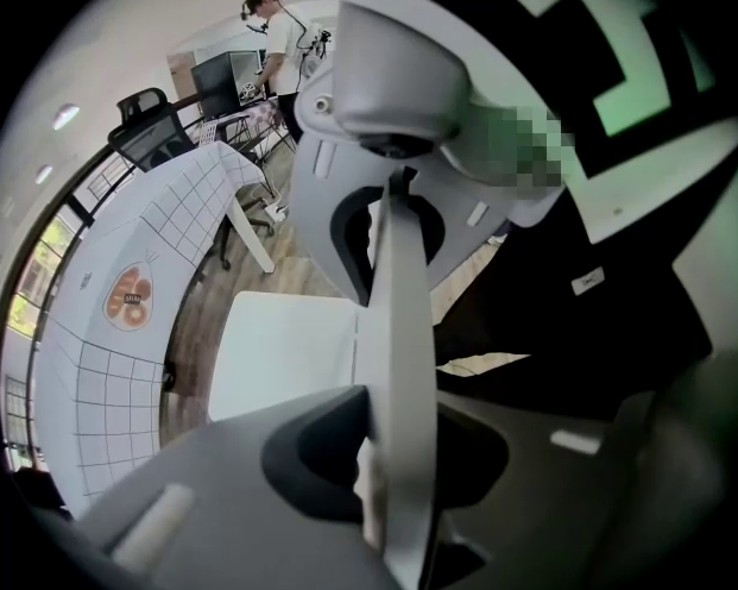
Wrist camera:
[request] Which of the point at (216, 295) and the point at (300, 187) is the camera farther from?
[reply] The point at (216, 295).
[request] I want to know how far the point at (269, 145) is from the point at (403, 288). (in mm)
[reply] About 2840 millimetres.
[request] Could you tell me how far apart the point at (300, 258) and the point at (407, 365) really are (mm)?
[reply] About 1127 millimetres.
[request] in the picture how much farther away the point at (269, 145) is than the point at (269, 261)
(in mm)
[reply] About 793 millimetres.
[request] Need to know the nearer one: the point at (300, 258) or the point at (407, 365).
[reply] The point at (407, 365).
[request] What is the distance between the camera and the point at (403, 288) (mm)?
[reply] About 84 millimetres.
[request] need distance the point at (269, 261) to the point at (300, 187)
(in mm)
[reply] About 1049 millimetres.
